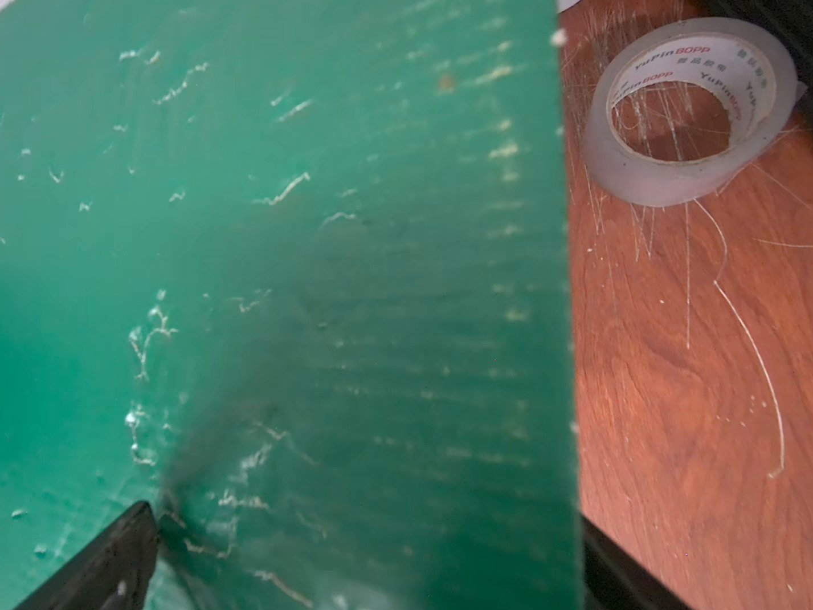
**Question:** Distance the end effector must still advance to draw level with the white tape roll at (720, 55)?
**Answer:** 21.8 centimetres.

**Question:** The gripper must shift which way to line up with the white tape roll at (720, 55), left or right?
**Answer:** Right.

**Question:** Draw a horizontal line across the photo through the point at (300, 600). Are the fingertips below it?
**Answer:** No.

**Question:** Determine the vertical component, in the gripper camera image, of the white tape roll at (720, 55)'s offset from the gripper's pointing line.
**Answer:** Up by 11.2 centimetres.

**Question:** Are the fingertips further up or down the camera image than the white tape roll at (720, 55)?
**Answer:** Down.

